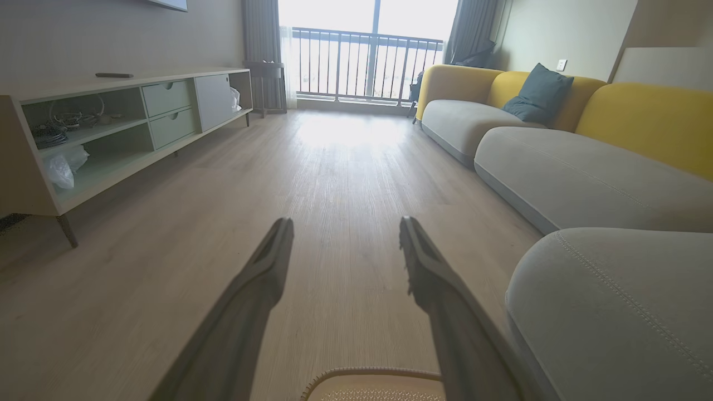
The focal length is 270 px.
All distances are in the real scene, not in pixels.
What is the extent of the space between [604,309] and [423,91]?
2699mm

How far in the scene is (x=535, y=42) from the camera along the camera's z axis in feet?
7.831

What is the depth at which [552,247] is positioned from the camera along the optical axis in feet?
1.842

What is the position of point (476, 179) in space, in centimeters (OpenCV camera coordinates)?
(76.9, -8.5, 171.5)

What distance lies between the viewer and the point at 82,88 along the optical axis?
86.8cm

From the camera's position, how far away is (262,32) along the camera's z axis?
299.6 cm

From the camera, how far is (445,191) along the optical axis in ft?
5.004

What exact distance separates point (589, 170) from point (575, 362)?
2.569ft

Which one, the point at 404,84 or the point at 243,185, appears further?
the point at 404,84

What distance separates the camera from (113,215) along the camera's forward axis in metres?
1.088

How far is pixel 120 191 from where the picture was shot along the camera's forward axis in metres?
1.269

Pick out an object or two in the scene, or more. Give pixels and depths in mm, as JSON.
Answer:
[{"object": "cabinet", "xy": [111, 128], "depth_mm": 999}]

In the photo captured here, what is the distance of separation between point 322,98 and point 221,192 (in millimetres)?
2548

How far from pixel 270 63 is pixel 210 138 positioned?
1.218m

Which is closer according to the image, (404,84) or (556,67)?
(556,67)

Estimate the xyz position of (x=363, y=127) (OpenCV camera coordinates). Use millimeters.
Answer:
(92, -653, 2754)

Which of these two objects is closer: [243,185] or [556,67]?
[243,185]

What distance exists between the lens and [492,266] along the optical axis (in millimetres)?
971
